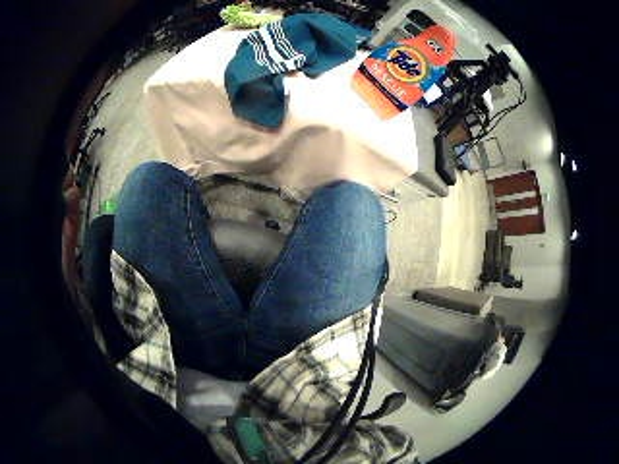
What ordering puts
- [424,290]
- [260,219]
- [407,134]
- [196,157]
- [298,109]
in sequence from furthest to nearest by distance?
[424,290] > [260,219] > [196,157] > [407,134] > [298,109]

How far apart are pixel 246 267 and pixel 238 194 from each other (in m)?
0.477

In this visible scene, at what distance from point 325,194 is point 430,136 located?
347 millimetres

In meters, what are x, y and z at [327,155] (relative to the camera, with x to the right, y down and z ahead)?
(0.024, -0.122, 0.246)

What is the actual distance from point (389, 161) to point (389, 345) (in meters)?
0.707

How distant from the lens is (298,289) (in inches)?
7.08

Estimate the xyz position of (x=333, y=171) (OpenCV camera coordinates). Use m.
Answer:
(0.039, -0.106, 0.284)

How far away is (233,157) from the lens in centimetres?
31.6

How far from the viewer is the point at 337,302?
0.530 feet

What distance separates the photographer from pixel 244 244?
28.1 centimetres

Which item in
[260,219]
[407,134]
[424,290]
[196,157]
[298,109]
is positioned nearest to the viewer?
[298,109]

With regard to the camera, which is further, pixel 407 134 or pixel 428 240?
pixel 428 240

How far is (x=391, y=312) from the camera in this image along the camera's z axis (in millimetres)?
564

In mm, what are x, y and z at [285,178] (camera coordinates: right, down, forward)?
(-85, -132, 415)

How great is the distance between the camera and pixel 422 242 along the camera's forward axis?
0.986 meters

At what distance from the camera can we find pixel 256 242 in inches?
11.48

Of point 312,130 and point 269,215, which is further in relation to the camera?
point 269,215

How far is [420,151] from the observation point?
0.840 feet

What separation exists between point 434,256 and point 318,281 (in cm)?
133.7

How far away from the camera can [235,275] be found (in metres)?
0.266

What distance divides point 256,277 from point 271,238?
0.292 feet

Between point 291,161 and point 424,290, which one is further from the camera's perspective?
point 424,290

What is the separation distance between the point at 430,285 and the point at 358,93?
142.6 cm
